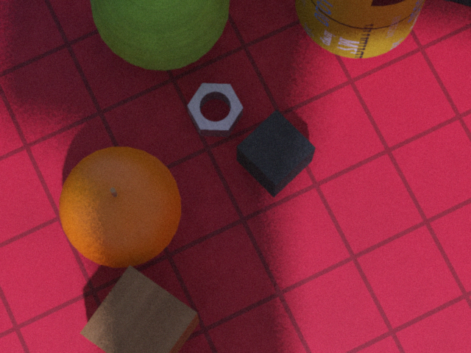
The range from the camera to the block located at (275, 153) is 57.7cm.
The block located at (275, 153) and the nut located at (211, 94) sit about 5.4cm from each other.
In this image, the depth of pixel (252, 304) is roughly 58.8cm.
The range from the camera to the nut located at (211, 94) is 60.4cm.
The distance between the lens and pixel (120, 33) is 56.8cm.
